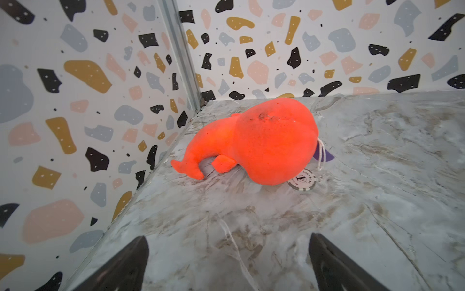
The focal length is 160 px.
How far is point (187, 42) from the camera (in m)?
0.440
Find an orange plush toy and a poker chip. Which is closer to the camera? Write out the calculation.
Orange plush toy: pixel (251, 141), depth ≈ 20.7 cm
Poker chip: pixel (301, 180), depth ≈ 23.5 cm
Comparison: 20.7 < 23.5
Closer: orange plush toy
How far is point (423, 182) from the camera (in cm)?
20.6
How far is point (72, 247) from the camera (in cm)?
24.6
